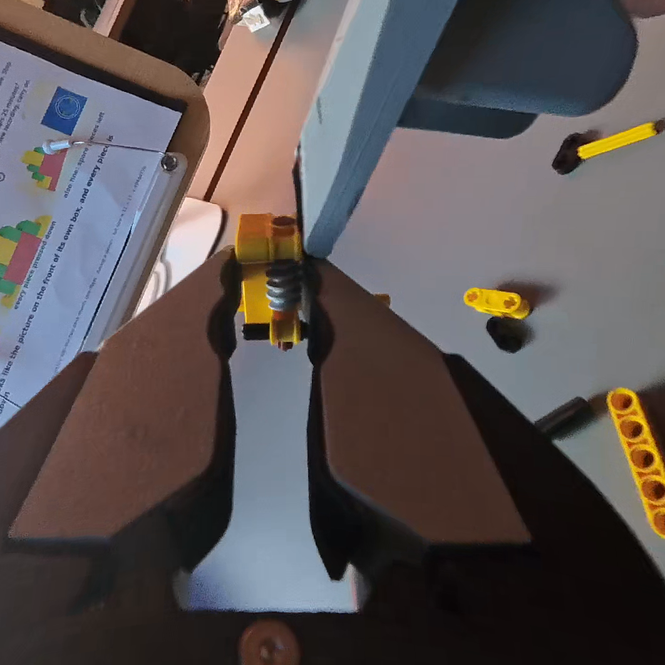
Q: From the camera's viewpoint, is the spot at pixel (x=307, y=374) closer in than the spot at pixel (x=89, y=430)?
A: no
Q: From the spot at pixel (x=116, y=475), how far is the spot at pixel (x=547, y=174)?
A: 19.7 cm
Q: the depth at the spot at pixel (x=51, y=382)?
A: 8.3 cm
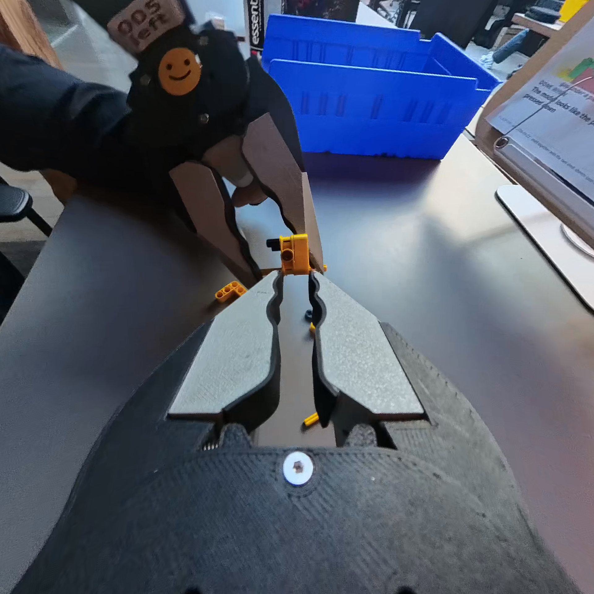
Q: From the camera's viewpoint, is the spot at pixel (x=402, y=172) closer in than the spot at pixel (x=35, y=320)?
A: no
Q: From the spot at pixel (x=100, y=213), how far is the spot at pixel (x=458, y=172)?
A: 47.8 cm
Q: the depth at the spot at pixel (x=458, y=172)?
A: 37.8 cm
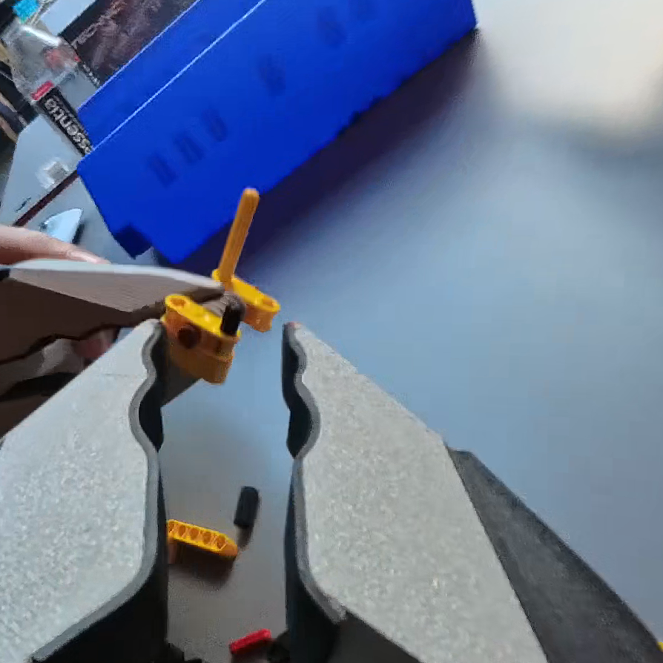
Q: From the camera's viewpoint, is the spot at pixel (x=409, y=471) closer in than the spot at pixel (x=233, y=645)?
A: yes
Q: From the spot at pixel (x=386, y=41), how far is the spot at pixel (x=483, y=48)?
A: 6.1 cm
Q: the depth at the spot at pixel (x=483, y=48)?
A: 42.1 cm
